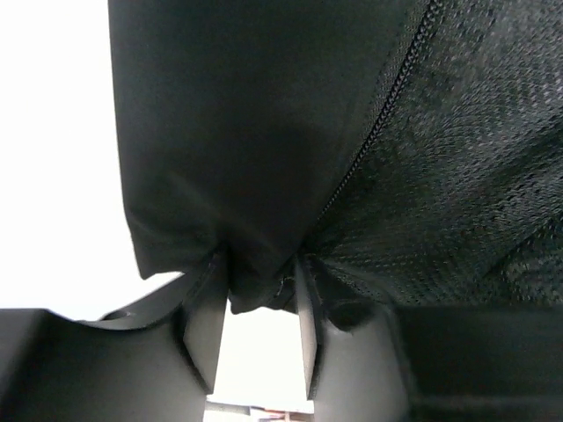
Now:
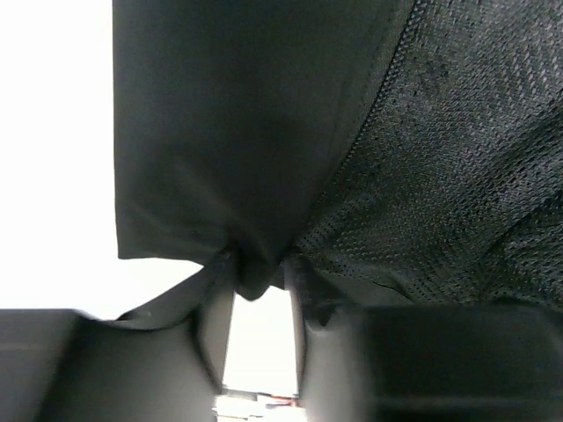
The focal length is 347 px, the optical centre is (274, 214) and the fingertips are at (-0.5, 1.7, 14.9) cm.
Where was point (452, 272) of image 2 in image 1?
[448, 291]
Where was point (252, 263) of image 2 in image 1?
[242, 273]
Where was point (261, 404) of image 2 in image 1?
[254, 419]
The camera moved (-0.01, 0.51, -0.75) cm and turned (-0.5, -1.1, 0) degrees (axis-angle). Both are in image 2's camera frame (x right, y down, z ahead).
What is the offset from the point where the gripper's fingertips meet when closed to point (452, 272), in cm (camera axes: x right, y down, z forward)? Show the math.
In image 1: (448, 291)
Lens distortion: small
Corrected for the turn = (448, 291) rotated by (0.5, 1.1, 0) degrees = (456, 289)
Shift in y = 289 - 272 = 17 px
Pixels from centre = 289 - 214 = 75 px
Depth = (focal length * move down - pixels from centre * move ahead) / shift = (347 * 0.51 - 75 * (-0.75)) / 17 = (176.97 - (-56.25)) / 17 = 233.22 / 17 = 13.7 cm
Right of the camera = (x - centre x) * depth / focal length = (452 - 274) * 13.7 / 347 = 7.0 cm
Down from the camera = (y - centre y) * depth / focal length = (272 - 214) * 13.7 / 347 = 2.3 cm
From the fingertips = (right, down, depth) - fingertips = (7.0, 2.3, 13.7) - (-0.5, 1.7, 14.9) = (7.5, 0.6, -1.2) cm
Between the fingers? no
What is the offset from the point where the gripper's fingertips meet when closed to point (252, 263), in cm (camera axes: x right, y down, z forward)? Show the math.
In image 1: (242, 273)
Lens distortion: small
Corrected for the turn = (242, 273) rotated by (0.5, 1.1, 0) degrees = (249, 270)
Shift in y = 270 - 263 = 7 px, too small to triangulate
Estimated depth ≈ 14.5 cm
Right of the camera = (x - centre x) * depth / focal length = (252 - 274) * 14.5 / 347 = -0.9 cm
Down from the camera = (y - centre y) * depth / focal length = (263 - 214) * 14.5 / 347 = 2.0 cm
From the fingertips = (right, down, depth) - fingertips = (-0.9, 2.0, 14.5) - (-0.5, 1.7, 14.9) = (-0.4, 0.3, -0.4) cm
Between the fingers? yes
